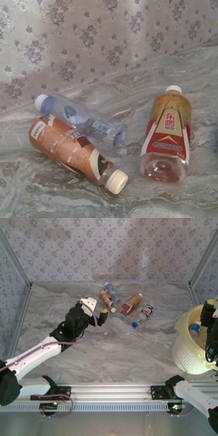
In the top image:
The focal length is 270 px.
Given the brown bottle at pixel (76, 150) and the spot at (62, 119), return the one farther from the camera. The spot at (62, 119)
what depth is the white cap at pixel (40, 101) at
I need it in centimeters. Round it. About 49 centimetres
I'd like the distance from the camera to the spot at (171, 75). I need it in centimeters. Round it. About 60 centimetres
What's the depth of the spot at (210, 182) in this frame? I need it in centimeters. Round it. About 40 centimetres
